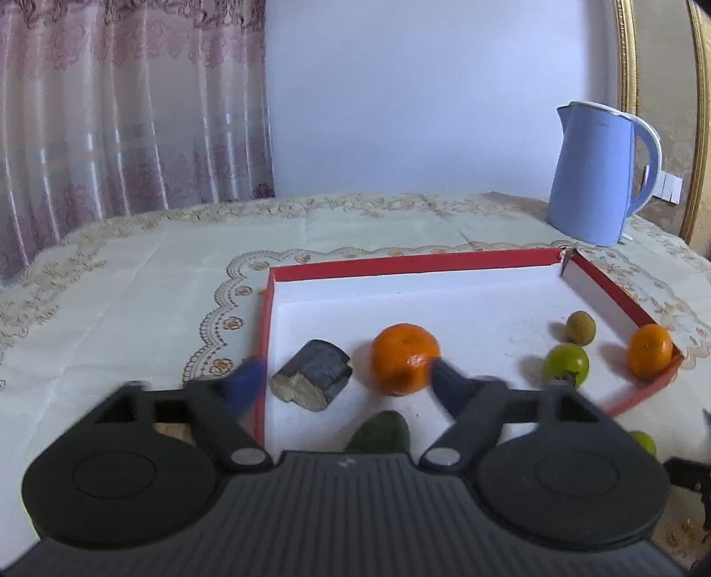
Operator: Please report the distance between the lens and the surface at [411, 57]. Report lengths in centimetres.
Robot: About 88.5 cm from the camera.
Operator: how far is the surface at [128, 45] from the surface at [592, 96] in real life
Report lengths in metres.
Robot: My estimate is 1.363 m.
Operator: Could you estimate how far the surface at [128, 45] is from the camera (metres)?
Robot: 0.543 m from the camera.
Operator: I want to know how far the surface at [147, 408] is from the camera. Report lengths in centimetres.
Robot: About 7.5 cm.
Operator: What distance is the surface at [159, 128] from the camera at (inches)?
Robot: It's roughly 28.0 in from the lens.
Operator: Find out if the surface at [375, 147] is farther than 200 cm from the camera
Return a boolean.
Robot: False
